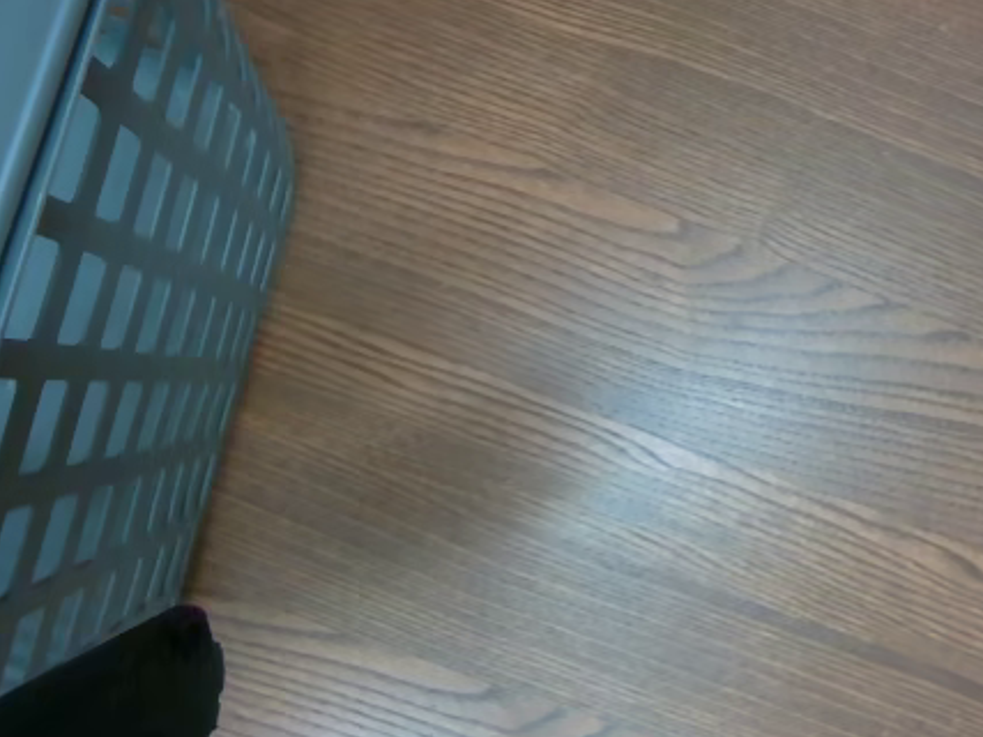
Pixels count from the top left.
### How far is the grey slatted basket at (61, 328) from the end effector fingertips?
0.18 metres

